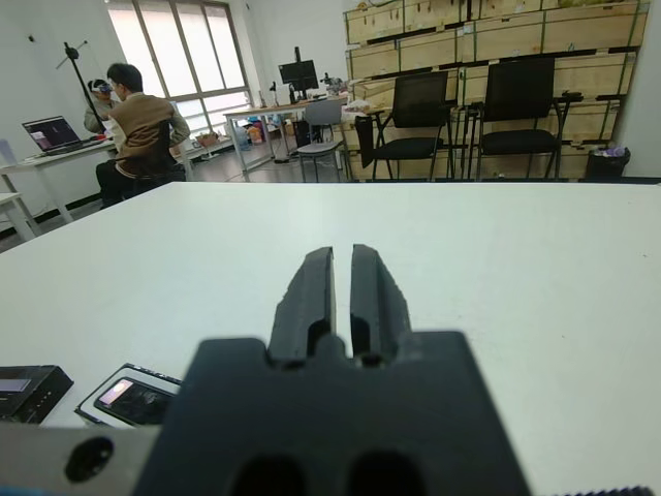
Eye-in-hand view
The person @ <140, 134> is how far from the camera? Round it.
2.2 meters
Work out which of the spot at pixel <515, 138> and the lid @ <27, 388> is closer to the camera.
The lid @ <27, 388>
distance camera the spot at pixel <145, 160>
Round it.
2.2 meters
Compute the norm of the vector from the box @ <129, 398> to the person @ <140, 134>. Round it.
2.6 meters
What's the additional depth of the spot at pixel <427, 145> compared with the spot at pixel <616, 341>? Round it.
1.9 meters
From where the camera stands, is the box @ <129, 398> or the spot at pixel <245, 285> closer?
The box @ <129, 398>
